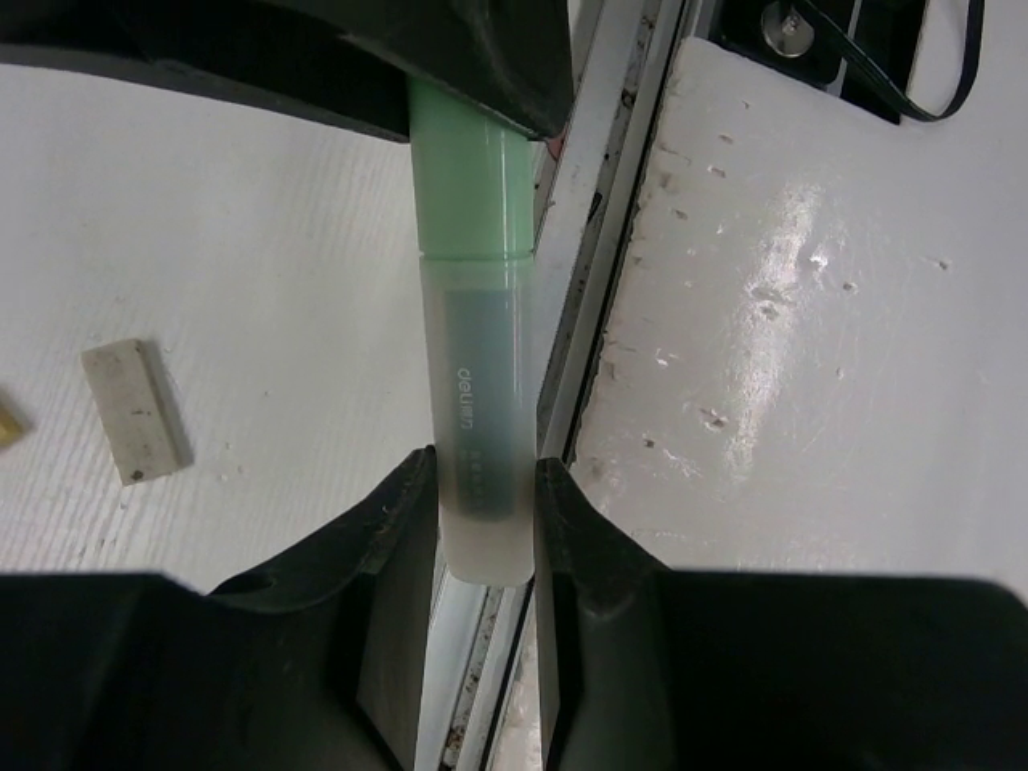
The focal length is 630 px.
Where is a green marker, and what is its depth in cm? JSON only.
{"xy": [473, 161], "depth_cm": 11.1}
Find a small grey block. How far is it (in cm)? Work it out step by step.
Location: (126, 397)
Opposite edges: (110, 345), (154, 477)
Span in the image = √((154 − 110)² + (477 − 345)²) = 139 px
Actual span ≈ 5.3 cm
Distance = focal length × actual span / span in the image = 630 × 5.3 / 139 = 24.0 cm
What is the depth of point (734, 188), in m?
0.305
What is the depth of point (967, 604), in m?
0.033
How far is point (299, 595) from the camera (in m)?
0.069
